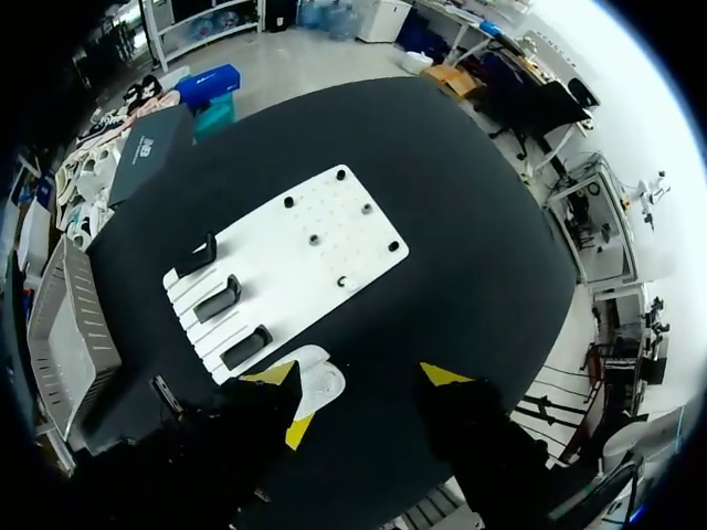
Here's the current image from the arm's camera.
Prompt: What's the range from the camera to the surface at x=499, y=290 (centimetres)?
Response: approx. 33.9 cm

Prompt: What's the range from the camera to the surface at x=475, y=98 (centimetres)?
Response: approx. 157.0 cm

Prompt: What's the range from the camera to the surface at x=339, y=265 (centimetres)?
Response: approx. 28.0 cm

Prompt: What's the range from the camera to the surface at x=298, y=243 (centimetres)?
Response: approx. 27.3 cm

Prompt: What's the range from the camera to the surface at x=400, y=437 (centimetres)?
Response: approx. 26.6 cm

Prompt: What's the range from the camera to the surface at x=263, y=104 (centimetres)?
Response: approx. 115.2 cm

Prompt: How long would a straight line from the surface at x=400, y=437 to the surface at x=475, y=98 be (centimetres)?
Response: approx. 261.5 cm

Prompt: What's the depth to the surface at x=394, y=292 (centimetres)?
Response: approx. 29.8 cm

